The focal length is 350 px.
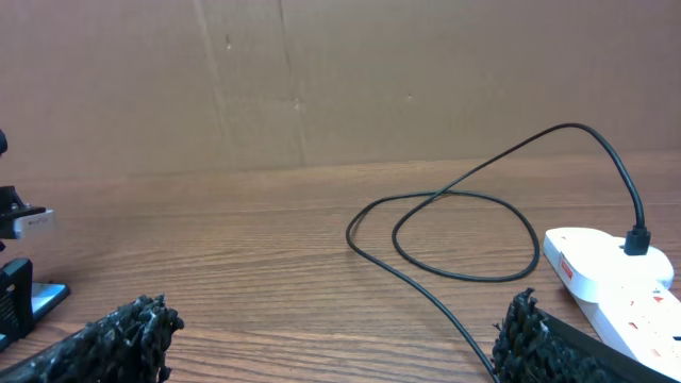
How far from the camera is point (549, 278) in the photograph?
0.333 m

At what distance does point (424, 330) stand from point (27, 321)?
0.386 m

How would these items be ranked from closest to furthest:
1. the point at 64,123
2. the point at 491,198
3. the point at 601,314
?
the point at 601,314
the point at 491,198
the point at 64,123

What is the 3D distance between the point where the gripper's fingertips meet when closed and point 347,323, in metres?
0.234

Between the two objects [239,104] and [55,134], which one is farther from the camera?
[55,134]

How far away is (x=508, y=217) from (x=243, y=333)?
1.101ft

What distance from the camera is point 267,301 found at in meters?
0.348

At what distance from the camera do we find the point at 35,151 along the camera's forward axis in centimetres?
70.9

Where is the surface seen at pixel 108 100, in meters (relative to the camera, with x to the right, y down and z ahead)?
(-0.429, -0.168, 0.640)

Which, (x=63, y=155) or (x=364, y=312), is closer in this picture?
(x=364, y=312)

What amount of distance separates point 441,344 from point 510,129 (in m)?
0.419

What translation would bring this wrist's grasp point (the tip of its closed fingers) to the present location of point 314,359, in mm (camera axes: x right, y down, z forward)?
(-19, 105, 189)

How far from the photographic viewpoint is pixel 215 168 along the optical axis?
675 millimetres

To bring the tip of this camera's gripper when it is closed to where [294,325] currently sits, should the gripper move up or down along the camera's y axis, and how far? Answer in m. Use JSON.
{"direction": "down", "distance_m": 0.090}

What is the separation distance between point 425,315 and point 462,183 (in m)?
0.268

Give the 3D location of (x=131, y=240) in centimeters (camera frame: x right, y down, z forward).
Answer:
(-28.9, 7.1, 48.1)

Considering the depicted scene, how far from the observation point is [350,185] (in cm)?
55.6

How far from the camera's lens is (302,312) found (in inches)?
13.00

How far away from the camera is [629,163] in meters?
0.516

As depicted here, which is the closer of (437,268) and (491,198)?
(437,268)

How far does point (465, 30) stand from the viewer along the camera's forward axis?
517 mm

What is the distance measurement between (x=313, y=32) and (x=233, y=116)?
0.675 feet

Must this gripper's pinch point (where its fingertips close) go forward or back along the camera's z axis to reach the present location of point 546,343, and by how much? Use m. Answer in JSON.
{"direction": "back", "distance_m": 0.018}

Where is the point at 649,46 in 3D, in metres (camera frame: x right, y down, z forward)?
(0.451, -0.208, 0.494)

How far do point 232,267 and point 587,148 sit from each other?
1.916ft

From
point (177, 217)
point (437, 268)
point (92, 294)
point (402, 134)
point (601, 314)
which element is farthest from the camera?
point (402, 134)

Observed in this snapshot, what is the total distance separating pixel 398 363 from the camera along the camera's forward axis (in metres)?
0.272
